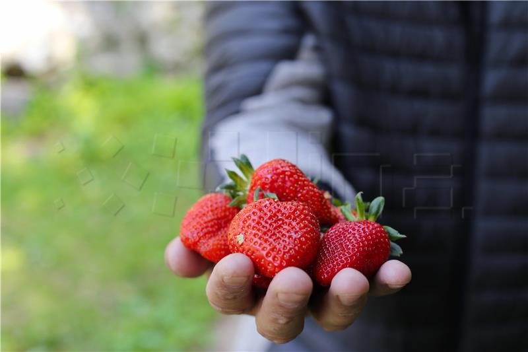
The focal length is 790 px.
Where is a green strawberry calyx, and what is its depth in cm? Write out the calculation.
Location: (372, 216)
Opposite edges: (354, 199), (402, 251)
Apparent size = √((402 − 354)² + (251 − 199)²) = 71 px
Real size ≈ 3.3 cm
Depth = focal length × real size ÷ apparent size = 790 × 3.3 ÷ 71 = 36.7 cm
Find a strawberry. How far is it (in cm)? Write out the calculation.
Location: (280, 186)
Opposite edges: (227, 170), (331, 203)
Apparent size = √((331 − 227)² + (203 − 170)²) = 109 px
Real size ≈ 5.1 cm
Depth = focal length × real size ÷ apparent size = 790 × 5.1 ÷ 109 = 37.0 cm
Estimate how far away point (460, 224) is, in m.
0.53
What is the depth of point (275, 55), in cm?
54.6
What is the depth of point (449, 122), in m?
0.53
